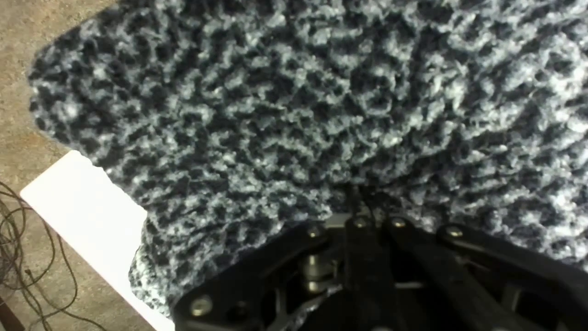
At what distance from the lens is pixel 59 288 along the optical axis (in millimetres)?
1550

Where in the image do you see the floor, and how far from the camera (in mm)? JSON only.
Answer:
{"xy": [23, 151], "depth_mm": 1279}

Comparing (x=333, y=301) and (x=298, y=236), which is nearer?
(x=333, y=301)

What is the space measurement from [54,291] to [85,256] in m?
1.586

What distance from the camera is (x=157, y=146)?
165mm

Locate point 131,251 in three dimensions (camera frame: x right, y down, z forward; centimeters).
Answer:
(-16.4, 8.5, 33.8)

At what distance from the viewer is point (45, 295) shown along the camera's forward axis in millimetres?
1576

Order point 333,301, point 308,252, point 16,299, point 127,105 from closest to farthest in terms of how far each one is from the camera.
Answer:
1. point 333,301
2. point 308,252
3. point 127,105
4. point 16,299

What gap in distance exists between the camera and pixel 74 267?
4.908ft

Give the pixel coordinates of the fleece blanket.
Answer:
(275, 115)

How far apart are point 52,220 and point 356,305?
358 millimetres

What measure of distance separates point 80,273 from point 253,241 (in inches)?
66.54

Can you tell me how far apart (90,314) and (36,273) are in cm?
30.5

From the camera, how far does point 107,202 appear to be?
0.321 metres

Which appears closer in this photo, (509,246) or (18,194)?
(509,246)

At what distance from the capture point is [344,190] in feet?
0.527

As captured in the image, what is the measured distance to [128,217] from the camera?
324 mm

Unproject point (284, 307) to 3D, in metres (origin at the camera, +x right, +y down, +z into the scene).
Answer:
(-0.004, 0.046, 0.110)

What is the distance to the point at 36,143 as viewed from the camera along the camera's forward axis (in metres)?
1.259
